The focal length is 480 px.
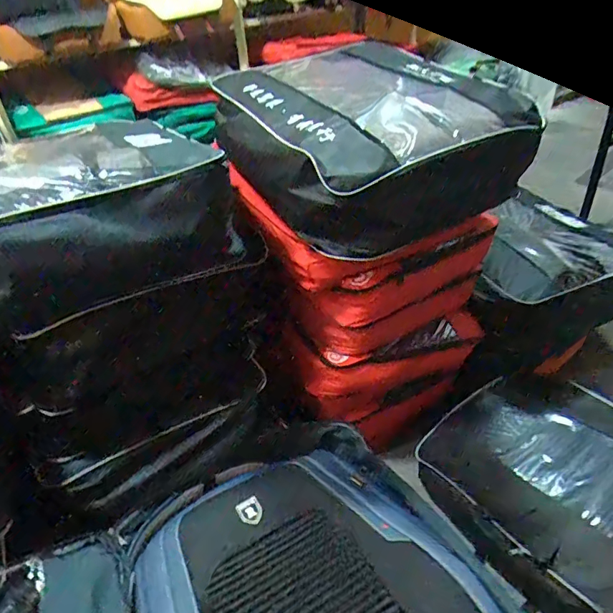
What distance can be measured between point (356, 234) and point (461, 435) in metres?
0.72

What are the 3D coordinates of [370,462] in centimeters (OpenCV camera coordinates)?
(13.3, 32.3, 99.5)

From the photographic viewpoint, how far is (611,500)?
44.12 inches

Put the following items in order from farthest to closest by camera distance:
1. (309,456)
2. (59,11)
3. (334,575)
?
(59,11) > (309,456) > (334,575)

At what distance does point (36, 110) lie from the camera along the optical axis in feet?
7.24

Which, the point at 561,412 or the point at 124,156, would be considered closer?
the point at 124,156

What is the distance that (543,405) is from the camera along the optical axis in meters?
1.36

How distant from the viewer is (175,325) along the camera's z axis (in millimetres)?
1069

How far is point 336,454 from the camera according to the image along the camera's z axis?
1019 millimetres

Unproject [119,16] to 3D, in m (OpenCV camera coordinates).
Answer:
(-0.849, -1.318, 2.186)

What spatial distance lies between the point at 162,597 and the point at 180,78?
2247mm

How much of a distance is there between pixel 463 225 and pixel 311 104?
0.45 m

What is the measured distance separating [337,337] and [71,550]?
691 millimetres

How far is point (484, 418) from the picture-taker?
4.494ft

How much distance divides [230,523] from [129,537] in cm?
18.2

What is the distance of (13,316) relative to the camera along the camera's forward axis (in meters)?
0.90

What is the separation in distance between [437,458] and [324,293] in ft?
1.92

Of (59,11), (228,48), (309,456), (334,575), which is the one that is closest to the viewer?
(334,575)

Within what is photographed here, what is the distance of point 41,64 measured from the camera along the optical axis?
86.26 inches

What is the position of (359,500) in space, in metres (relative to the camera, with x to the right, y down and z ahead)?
(0.102, 0.369, 0.915)

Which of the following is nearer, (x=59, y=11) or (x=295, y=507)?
(x=295, y=507)

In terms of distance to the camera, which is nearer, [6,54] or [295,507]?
[295,507]

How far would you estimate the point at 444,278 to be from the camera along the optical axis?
3.929ft
